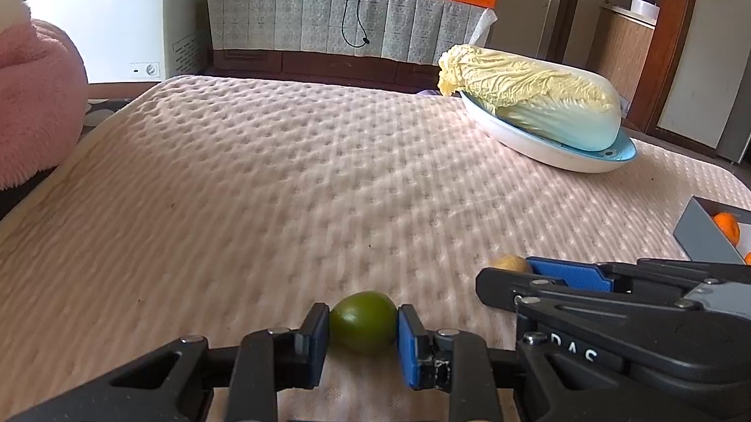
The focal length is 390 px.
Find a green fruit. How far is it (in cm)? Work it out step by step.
Pixel: (363, 320)
Edge pixels: (363, 291), (363, 352)
Size in the image = 352 - 291 = 61 px
Actual size: about 2.5 cm
Distance from the camera = focal length * actual size / size in the image = 390 * 2.5 / 61 = 16.0 cm
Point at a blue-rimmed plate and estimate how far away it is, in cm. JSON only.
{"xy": [550, 152], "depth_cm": 30.6}
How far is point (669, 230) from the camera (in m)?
0.278
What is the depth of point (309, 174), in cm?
26.9
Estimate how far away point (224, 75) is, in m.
1.631
